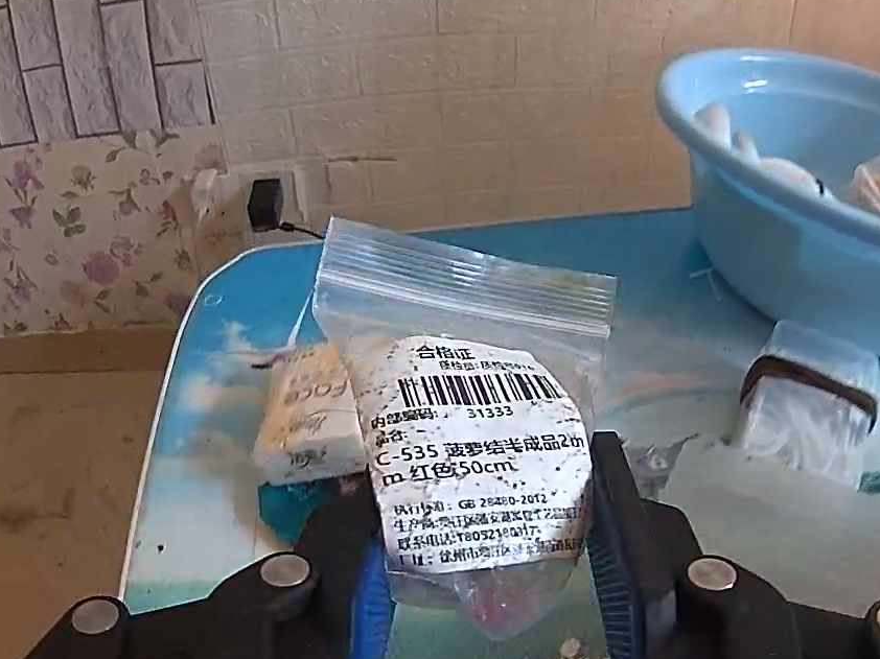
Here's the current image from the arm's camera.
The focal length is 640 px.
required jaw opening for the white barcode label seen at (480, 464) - 0.036 meters
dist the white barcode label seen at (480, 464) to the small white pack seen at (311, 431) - 0.133 meters
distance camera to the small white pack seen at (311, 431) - 0.215 meters
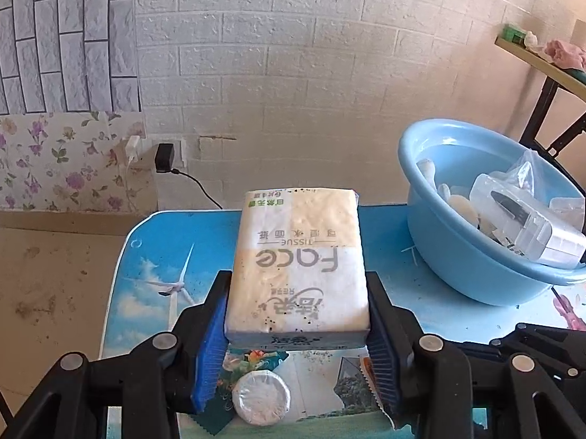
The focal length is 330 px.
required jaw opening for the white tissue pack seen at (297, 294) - 0.044 meters
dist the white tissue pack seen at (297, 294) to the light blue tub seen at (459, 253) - 0.191 meters
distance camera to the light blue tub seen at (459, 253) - 0.237 meters
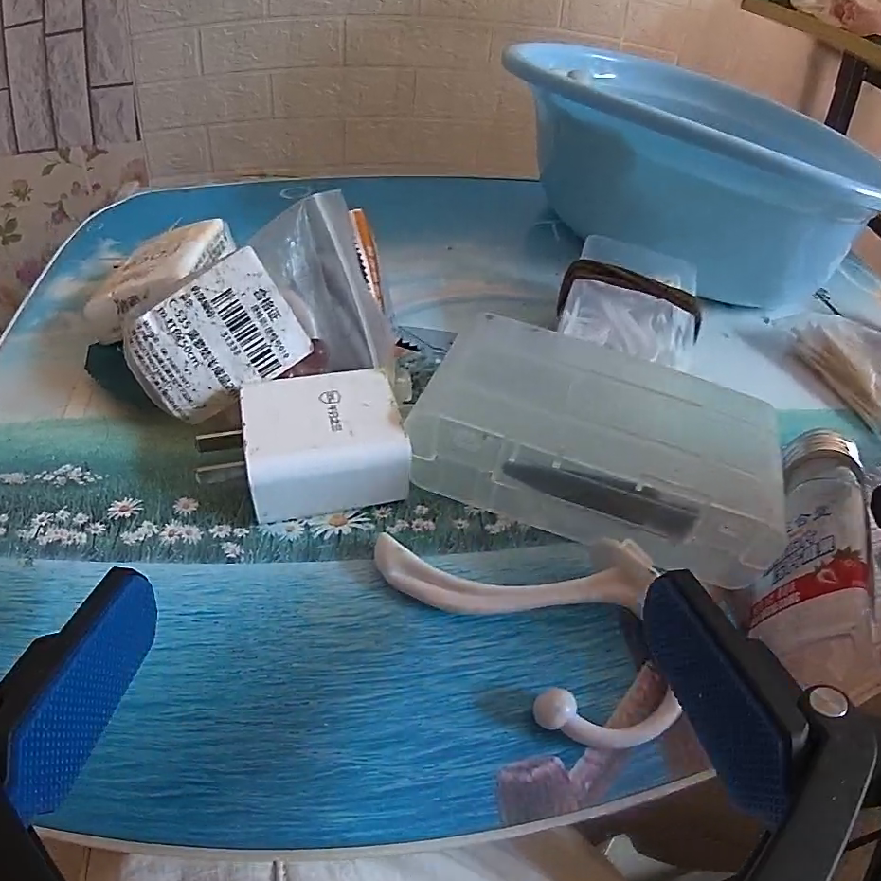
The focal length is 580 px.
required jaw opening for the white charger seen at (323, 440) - 0.043 meters
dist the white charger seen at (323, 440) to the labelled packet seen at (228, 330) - 0.049 meters
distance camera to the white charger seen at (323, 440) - 0.152 meters
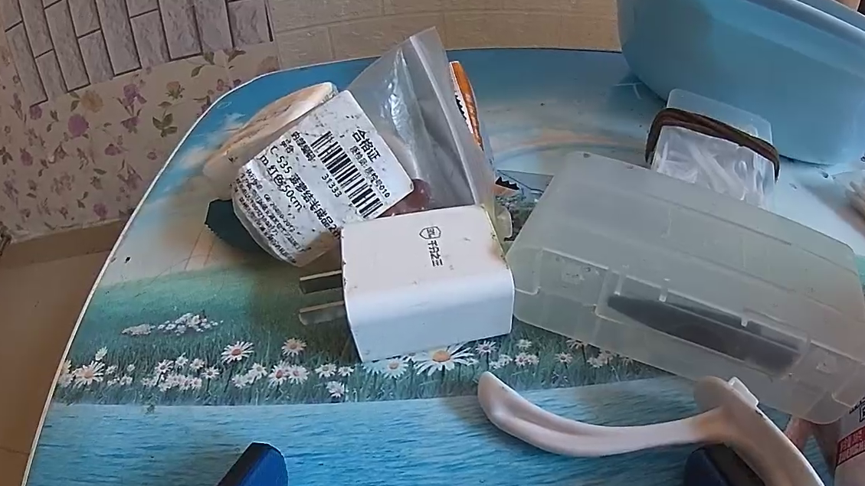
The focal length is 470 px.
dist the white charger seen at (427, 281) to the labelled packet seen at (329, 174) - 0.049 meters
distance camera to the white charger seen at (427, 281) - 0.120 meters
